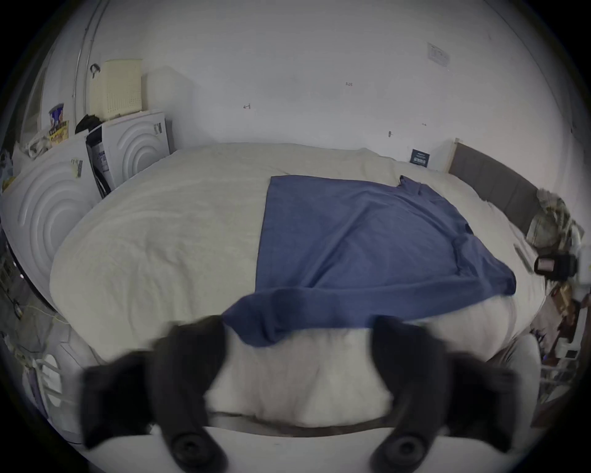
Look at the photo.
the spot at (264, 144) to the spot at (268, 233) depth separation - 63 centimetres
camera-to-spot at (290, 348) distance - 17 centimetres
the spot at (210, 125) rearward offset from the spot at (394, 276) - 75 centimetres
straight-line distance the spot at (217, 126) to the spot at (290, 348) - 134 centimetres
